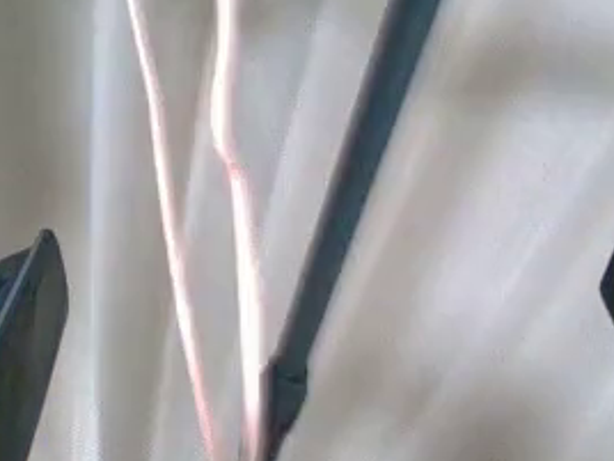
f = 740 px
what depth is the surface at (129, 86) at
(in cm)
69.6
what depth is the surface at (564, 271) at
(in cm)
71.5
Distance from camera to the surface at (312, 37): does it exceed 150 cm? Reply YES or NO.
NO
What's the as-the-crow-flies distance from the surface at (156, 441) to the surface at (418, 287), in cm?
51.8
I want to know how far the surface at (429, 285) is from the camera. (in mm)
785
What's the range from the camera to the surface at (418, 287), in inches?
31.2
